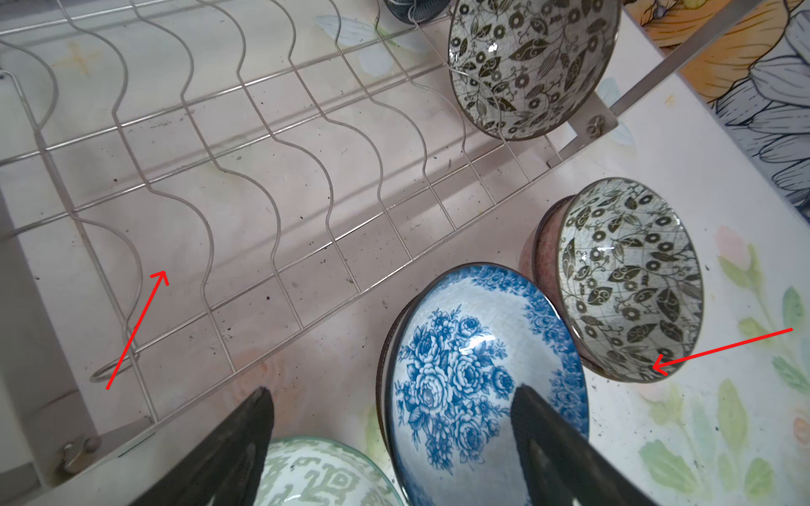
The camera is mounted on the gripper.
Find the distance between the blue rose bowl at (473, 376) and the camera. 183 millimeters
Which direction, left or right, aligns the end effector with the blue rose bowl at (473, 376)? right
